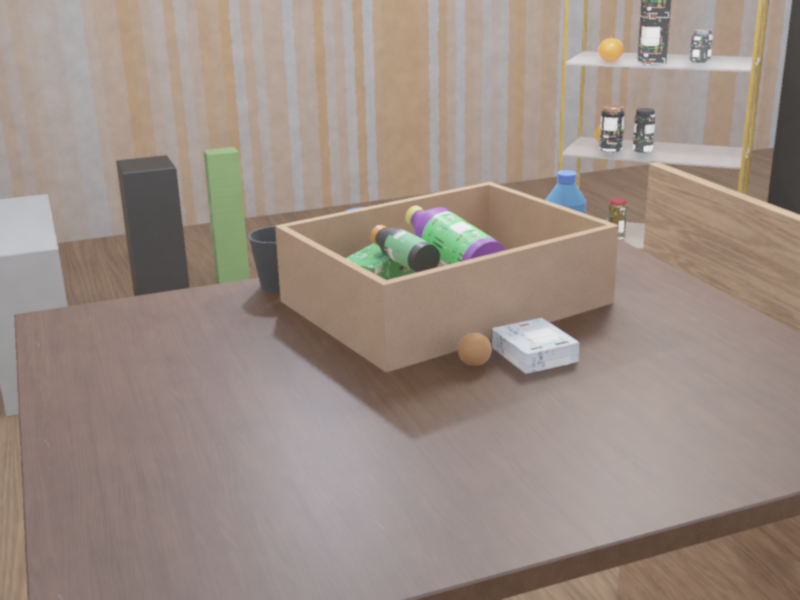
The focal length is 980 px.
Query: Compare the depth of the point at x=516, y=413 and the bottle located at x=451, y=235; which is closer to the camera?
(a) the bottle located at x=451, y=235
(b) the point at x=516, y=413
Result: b
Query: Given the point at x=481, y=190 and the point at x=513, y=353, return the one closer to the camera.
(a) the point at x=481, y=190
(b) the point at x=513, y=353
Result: b
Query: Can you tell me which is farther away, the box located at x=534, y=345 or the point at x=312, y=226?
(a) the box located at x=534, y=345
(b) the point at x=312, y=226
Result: b
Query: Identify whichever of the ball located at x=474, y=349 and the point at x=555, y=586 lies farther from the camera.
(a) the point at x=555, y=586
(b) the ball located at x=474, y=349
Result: a
